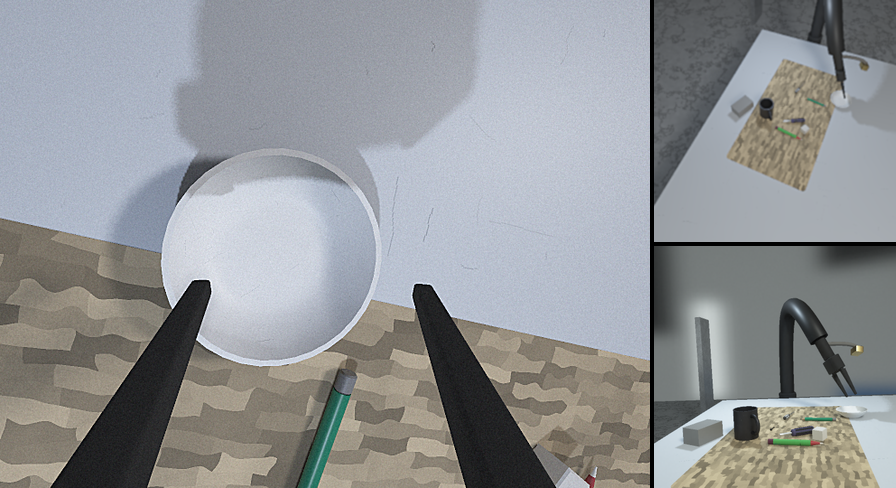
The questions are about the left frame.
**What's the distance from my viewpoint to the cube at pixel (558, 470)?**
10.7 inches

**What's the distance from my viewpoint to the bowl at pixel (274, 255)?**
8.2 inches

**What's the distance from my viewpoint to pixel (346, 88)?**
8.3 inches

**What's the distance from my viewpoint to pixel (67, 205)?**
7.1 inches

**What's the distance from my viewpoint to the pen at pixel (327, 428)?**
9.0 inches

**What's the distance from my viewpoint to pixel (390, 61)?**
8.4 inches

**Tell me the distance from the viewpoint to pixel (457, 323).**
10.0 inches

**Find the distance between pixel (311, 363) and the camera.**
9.0 inches

